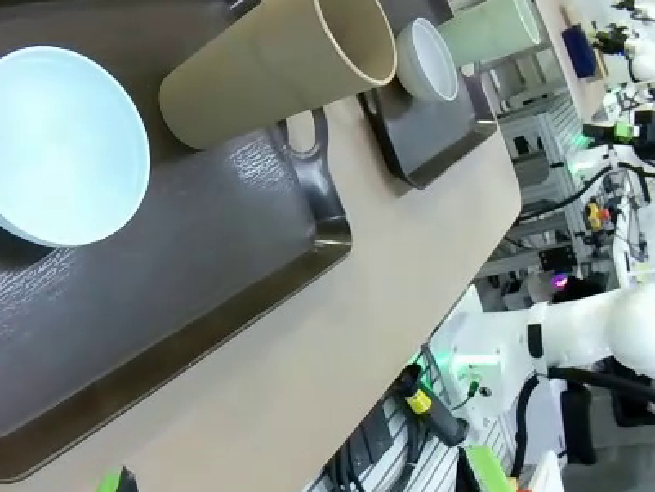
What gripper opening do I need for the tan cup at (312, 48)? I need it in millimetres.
Something like 72 millimetres.

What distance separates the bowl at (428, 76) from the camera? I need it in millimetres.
Approximately 680 millimetres.

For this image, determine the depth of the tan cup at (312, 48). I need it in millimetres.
Close to 325 millimetres.

